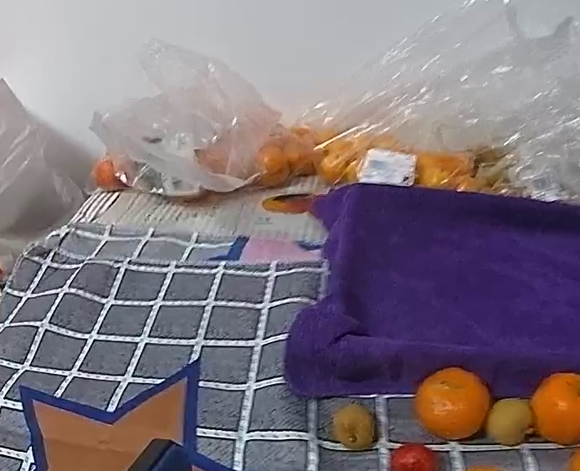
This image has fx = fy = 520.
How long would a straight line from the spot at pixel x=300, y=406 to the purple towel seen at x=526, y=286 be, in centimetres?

The distance from the spot at pixel x=300, y=406 to the purple towel seen at x=526, y=286 is 21.1 centimetres.

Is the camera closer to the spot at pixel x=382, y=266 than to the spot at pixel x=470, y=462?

no

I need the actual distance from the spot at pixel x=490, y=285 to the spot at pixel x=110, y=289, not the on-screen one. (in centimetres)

The distance from the spot at pixel x=490, y=285 to the spot at pixel x=110, y=289 is 30.1 centimetres.

